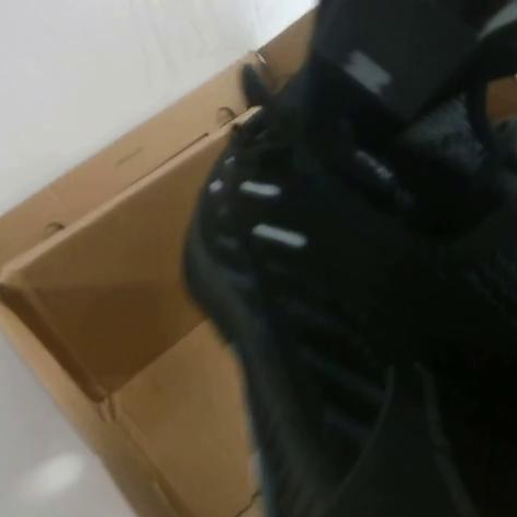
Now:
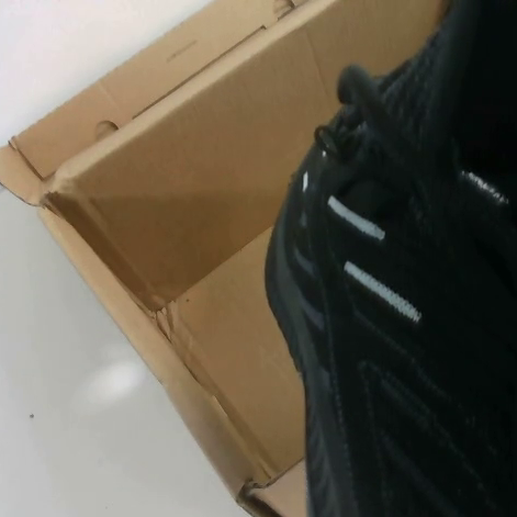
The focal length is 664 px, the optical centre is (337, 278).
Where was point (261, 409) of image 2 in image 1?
[203, 493]
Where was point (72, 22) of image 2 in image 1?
[24, 132]
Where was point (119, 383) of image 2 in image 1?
[59, 476]
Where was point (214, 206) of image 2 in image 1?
[157, 295]
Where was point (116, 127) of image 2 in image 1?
[64, 227]
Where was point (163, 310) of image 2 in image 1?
[105, 400]
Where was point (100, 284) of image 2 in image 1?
[41, 367]
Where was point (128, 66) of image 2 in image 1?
[78, 171]
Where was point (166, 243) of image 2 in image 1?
[109, 331]
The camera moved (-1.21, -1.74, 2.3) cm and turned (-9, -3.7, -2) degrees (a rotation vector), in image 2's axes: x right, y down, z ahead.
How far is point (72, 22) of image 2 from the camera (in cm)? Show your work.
Same point in image 1: (24, 132)
Lens distortion: small
Corrected for the turn = (24, 132) rotated by (9, 3.7, 2) degrees = (68, 13)
Parallax in y = 13 - 22 = -9 px, too small to triangulate
Estimated depth: about 52.3 cm
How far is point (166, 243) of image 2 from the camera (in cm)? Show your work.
Same point in image 1: (109, 331)
Lens distortion: small
Corrected for the turn = (109, 331) rotated by (9, 3.7, 2) degrees = (156, 219)
Parallax in y = 219 - 243 = -24 px
Pixels from centre = 219 - 278 = -59 px
Depth = (focal length * move down - pixels from centre * move ahead) / parallax = (664 * (-1.74) - (-59) * 2.3) / (-24) = (-1155.36 - (-135.7)) / (-24) = -1019.66 / (-24) = 42.5 cm
